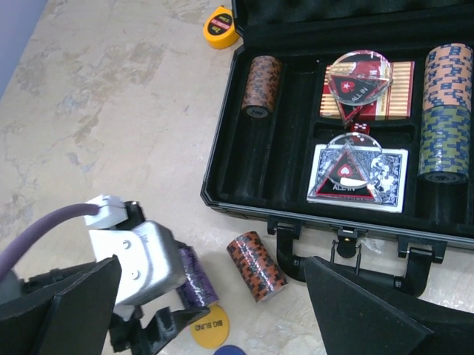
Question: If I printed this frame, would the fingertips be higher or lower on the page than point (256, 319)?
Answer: Higher.

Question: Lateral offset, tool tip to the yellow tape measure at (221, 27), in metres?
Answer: 0.014 m right.

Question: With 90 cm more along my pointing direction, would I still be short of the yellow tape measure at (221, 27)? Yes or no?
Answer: No.

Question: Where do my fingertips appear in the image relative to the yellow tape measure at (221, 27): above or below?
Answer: Below.

